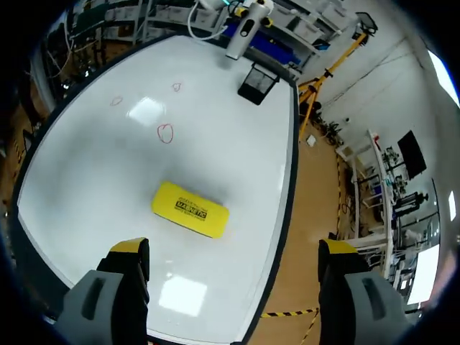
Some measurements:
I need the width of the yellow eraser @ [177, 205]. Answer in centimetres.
4.7 cm
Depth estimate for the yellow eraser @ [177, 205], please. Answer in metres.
0.195 m
